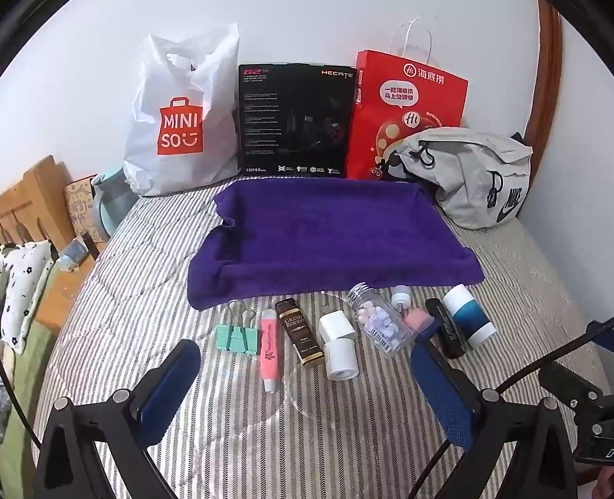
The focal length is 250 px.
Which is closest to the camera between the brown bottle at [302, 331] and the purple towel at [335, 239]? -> the brown bottle
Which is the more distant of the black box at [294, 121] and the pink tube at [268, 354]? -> the black box
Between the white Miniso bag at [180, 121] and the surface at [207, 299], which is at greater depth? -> the white Miniso bag at [180, 121]
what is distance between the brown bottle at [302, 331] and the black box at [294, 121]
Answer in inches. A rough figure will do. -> about 15 in
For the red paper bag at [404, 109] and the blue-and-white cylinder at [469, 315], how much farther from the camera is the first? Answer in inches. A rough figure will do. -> about 6 in
